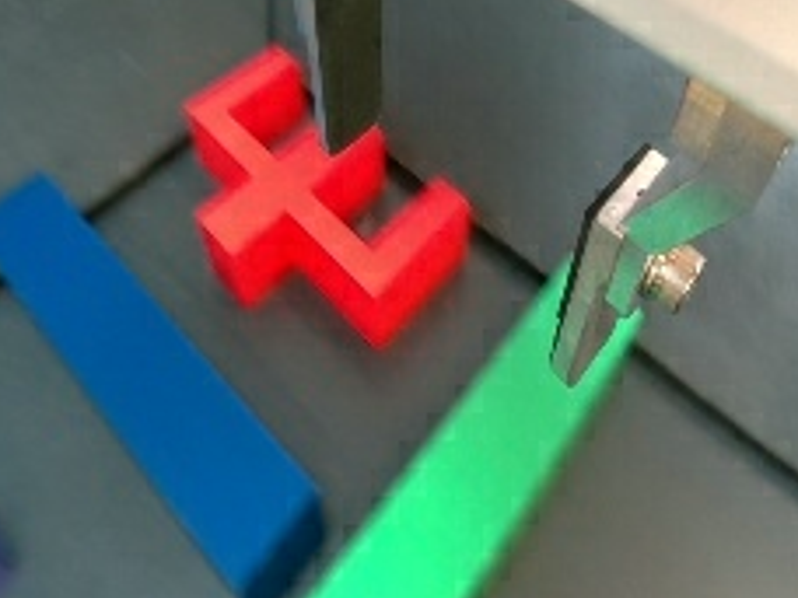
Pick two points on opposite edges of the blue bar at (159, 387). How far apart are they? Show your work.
Physical span ≈ 19.7 cm
Opposite edges: (14, 194), (298, 572)
Apparent span = sqrt((298 - 14)^2 + (572 - 194)^2) = 473 px
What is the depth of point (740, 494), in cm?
23.8
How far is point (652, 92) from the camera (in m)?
0.258
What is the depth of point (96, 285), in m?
0.237
